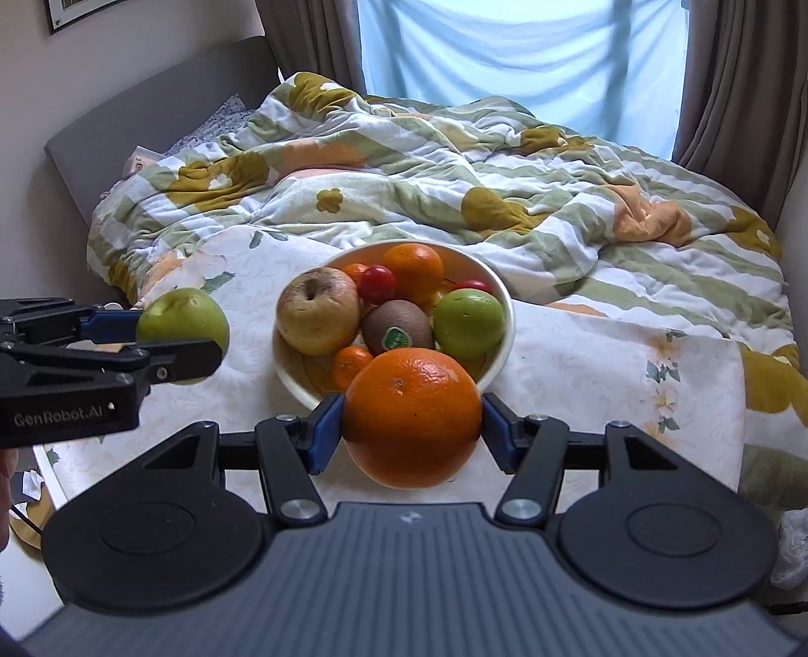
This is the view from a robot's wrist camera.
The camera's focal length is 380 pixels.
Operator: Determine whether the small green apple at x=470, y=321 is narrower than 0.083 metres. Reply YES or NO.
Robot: YES
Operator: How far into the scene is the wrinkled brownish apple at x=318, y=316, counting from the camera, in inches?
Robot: Roughly 10.8 inches from the viewpoint.
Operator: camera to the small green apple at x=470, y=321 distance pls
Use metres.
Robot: I'd say 0.271 metres.
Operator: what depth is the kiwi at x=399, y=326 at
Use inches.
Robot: Roughly 11.0 inches.
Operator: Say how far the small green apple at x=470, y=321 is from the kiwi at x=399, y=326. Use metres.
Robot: They're about 0.052 metres apart.
